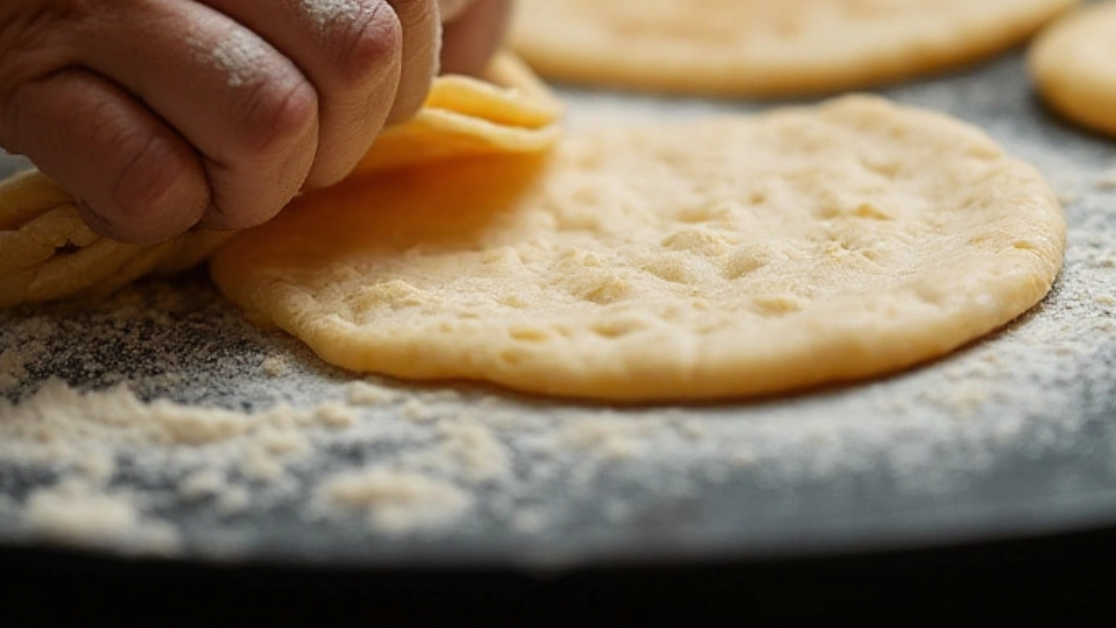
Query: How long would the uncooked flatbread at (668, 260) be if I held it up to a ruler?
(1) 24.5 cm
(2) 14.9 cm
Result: 2
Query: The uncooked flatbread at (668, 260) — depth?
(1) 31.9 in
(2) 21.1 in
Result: 2
